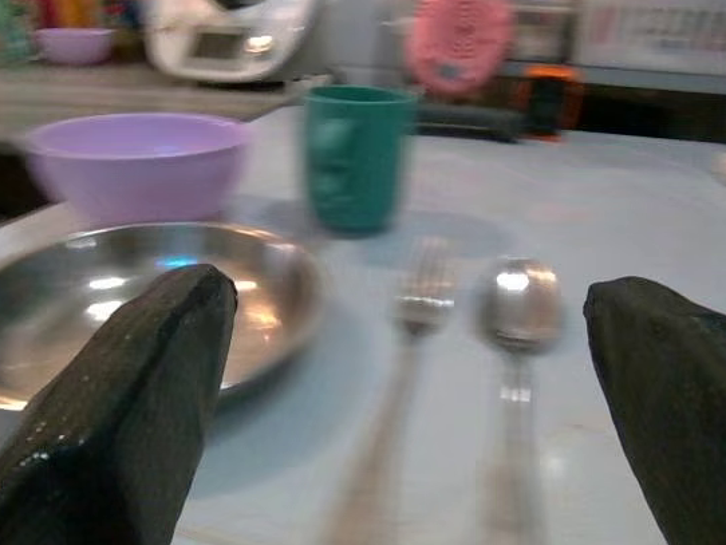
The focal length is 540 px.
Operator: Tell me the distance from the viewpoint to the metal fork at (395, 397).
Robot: 0.233 meters.
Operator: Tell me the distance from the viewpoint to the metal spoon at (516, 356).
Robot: 0.262 meters.
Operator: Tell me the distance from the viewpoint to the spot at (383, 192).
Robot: 0.364 meters.
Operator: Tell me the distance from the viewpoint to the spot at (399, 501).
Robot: 0.184 meters.
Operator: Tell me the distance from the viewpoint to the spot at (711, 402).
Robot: 0.065 meters.
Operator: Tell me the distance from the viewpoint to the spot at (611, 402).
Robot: 0.092 meters.
